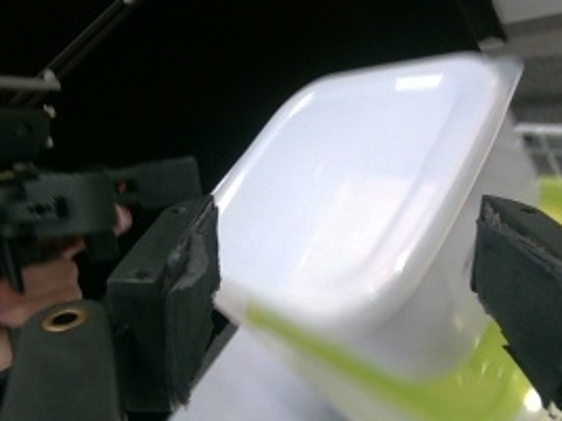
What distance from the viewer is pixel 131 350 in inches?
3.04

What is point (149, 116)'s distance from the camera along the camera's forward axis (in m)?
1.143

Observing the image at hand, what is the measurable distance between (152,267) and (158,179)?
0.174 metres

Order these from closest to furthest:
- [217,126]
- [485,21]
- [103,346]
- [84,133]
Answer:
[103,346] < [84,133] < [217,126] < [485,21]

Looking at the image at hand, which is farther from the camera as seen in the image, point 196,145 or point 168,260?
point 196,145

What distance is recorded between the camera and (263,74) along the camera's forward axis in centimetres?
125.1

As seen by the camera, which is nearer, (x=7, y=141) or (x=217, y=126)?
(x=7, y=141)

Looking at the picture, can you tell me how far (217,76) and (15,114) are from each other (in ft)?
3.205

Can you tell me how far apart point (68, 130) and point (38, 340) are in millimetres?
1118

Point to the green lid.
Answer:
(451,392)

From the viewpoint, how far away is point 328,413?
1.564ft

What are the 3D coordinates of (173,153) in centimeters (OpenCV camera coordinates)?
(-27.3, -14.5, 118.1)

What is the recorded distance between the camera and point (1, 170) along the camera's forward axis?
0.852 ft

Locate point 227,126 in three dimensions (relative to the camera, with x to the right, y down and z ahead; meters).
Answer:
(-0.140, -0.225, 1.229)

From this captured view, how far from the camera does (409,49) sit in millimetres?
1394

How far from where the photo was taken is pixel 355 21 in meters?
1.349

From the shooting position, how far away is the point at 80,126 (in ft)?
3.548

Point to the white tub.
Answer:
(357, 191)
